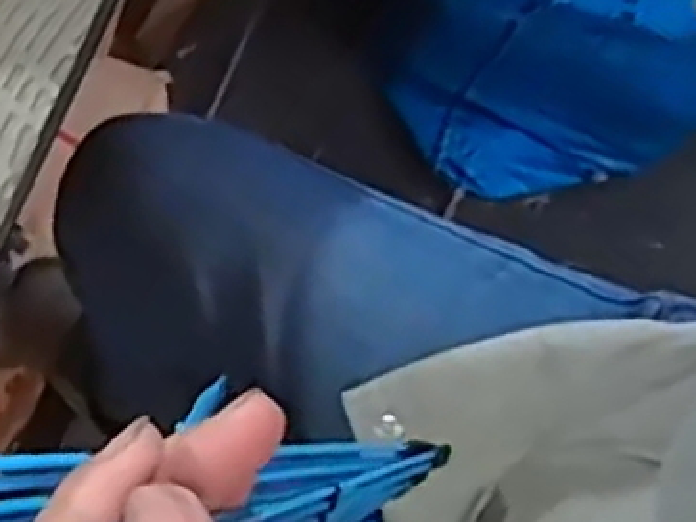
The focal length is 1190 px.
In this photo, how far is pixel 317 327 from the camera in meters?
0.559

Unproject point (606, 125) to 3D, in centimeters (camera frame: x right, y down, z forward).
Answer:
(22.8, -12.3, 114.3)

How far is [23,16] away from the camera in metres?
0.376

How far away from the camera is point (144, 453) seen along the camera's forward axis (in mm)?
231

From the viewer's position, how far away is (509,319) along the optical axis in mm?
567

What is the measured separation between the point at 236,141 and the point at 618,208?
689 millimetres

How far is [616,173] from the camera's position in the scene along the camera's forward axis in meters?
1.184

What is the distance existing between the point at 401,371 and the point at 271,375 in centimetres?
5.9

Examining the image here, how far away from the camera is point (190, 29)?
1118mm

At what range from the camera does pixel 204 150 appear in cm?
57.3

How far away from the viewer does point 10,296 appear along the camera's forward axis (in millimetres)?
913

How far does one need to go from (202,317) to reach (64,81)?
0.211m

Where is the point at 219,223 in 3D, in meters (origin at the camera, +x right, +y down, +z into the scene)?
(-0.061, -0.018, 0.562)

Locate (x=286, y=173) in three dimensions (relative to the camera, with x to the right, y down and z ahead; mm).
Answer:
(-30, -42, 580)

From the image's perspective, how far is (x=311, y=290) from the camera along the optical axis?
559 millimetres
